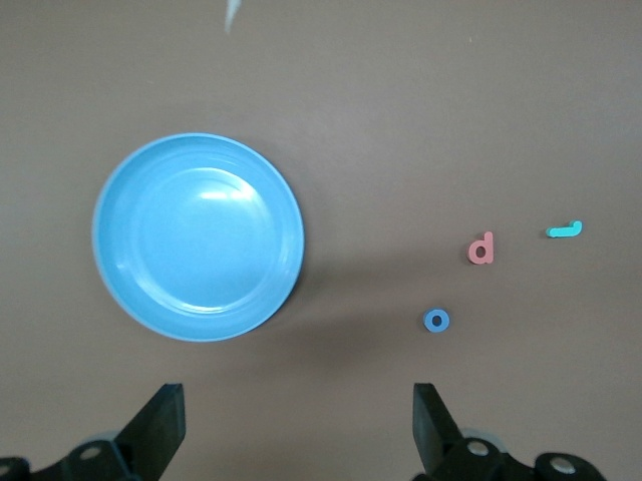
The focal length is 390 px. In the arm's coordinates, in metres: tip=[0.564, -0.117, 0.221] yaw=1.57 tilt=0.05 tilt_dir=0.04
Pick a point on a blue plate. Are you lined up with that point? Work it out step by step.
Blue plate: pixel (198, 237)
Going straight down, the gripper lands at: (313, 274)
Gap right in the picture ≈ -0.113 m
Gap up in the picture ≈ 0.039 m
Picture right, in the arm's axes = (cos(yaw), sin(yaw)) = (cos(1.57), sin(1.57)) = (0.001, 1.000)
Picture up, in the arm's axes = (-sin(yaw), cos(yaw)) = (-1.000, 0.001)
Move = gap right × picture right + gap up × picture up = -0.113 × (0.001, 1.000) + 0.039 × (-1.000, 0.001) = (-0.039, -0.113) m
Target = tip + move = (0.564, -0.117) + (-0.039, -0.113) = (0.525, -0.230) m
Length of the move = √((-0.039)² + (-0.113)²) = 0.120 m
Lined up (within 0.02 m)? 0.120 ≥ 0.02, so no
